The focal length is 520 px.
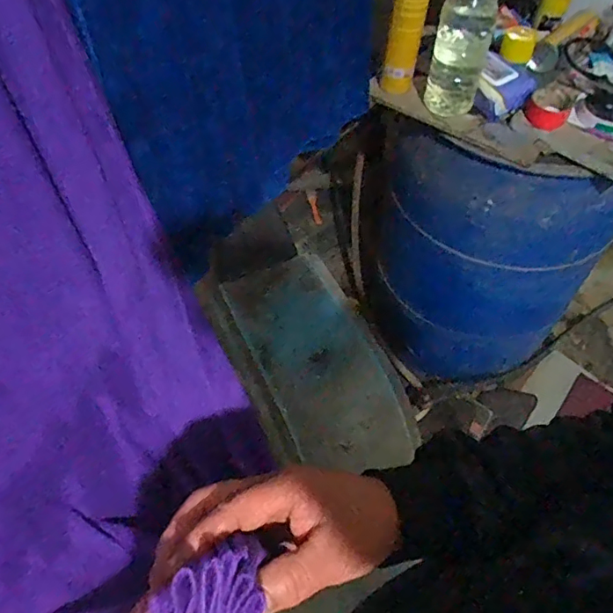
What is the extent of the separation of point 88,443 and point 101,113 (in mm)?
320

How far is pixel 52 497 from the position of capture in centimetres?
53.0

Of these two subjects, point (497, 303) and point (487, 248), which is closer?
point (487, 248)

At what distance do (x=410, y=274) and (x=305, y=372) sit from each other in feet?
1.389

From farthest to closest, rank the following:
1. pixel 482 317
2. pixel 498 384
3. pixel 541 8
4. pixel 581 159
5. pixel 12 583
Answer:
pixel 498 384
pixel 482 317
pixel 541 8
pixel 581 159
pixel 12 583

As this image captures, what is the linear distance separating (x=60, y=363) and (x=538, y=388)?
151.3 centimetres

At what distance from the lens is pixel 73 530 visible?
52.5 cm

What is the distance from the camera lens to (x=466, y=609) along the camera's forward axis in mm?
309

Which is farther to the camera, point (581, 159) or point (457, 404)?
point (457, 404)

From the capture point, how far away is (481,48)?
921 millimetres

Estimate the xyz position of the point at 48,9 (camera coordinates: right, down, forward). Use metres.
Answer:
(-0.181, -0.208, 0.364)

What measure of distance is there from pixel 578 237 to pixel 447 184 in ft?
0.989

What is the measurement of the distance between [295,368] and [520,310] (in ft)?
1.969

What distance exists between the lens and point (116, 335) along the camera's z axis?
1.676 feet

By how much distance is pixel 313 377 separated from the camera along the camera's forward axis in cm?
132.7

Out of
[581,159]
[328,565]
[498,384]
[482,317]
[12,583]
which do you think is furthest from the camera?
[498,384]

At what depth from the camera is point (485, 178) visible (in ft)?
3.439

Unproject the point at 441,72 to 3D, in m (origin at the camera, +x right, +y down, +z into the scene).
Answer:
(0.259, -0.448, 0.979)

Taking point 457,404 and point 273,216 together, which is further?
point 457,404

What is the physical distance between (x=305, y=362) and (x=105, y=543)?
0.852m

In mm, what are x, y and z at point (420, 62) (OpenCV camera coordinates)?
(220, -471, 985)

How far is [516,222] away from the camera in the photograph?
111.8cm

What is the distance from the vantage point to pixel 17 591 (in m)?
0.492
